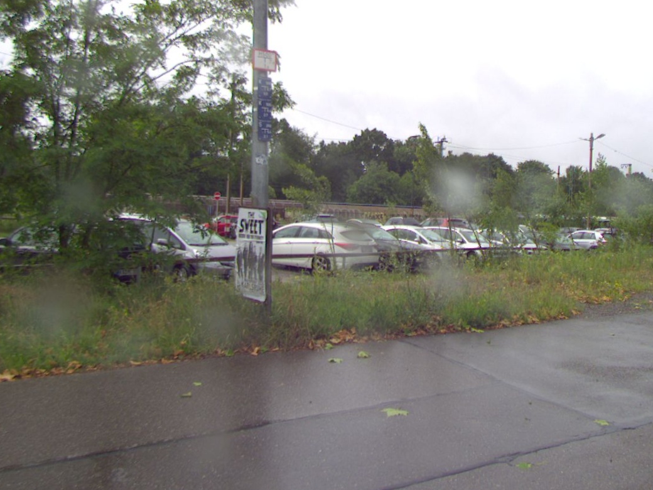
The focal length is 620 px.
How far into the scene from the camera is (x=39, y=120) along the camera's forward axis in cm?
971

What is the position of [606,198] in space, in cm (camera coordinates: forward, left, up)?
(2609, -1211, 194)

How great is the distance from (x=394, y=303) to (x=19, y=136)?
5133 mm

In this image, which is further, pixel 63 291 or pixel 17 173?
pixel 17 173

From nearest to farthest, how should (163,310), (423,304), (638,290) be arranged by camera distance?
(163,310)
(423,304)
(638,290)

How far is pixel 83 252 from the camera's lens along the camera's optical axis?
27.0 ft

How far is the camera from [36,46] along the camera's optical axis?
9493 mm

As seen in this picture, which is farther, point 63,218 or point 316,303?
point 63,218

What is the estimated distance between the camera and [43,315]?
20.4 feet

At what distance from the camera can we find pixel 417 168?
19.8 meters

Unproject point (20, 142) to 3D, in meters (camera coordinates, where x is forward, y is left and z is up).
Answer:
(9.52, 4.51, 1.48)

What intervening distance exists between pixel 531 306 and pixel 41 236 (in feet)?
20.7

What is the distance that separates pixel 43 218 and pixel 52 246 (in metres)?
0.63

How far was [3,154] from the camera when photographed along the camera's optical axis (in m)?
7.70

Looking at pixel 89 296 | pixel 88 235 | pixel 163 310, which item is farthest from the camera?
pixel 88 235

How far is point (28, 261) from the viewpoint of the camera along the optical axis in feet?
27.0

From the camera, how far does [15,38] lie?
7.57 meters

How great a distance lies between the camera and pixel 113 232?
8361mm

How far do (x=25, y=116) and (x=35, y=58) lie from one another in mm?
1153

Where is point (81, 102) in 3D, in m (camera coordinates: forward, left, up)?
(8.86, 3.39, 1.92)

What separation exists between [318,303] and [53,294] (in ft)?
9.92

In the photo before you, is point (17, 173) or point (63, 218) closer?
point (63, 218)

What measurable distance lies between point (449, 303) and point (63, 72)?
5333 mm
